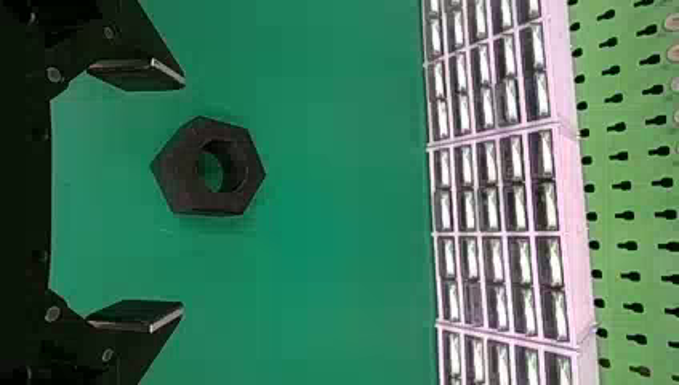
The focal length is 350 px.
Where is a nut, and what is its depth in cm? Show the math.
Pixel: (184, 178)
Edges: (152, 165), (261, 165)
Size in pixels = 261 - 152 = 109 px
Actual size ≈ 9.8 cm
Depth = focal length · actual size / size in pixels = 350 · 9.8 / 109 = 31.5 cm
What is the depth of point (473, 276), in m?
0.596
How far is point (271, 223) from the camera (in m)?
0.410
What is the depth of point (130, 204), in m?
0.308
